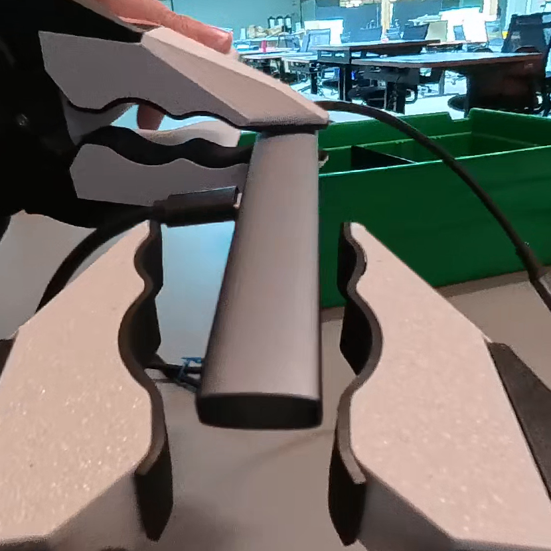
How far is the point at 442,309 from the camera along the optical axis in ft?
0.331

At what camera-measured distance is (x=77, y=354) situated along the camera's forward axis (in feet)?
0.283

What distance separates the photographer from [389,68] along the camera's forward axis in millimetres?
3732

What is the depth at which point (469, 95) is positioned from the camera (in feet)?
11.561

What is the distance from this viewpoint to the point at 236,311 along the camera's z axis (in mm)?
103

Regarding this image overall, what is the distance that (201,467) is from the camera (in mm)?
251
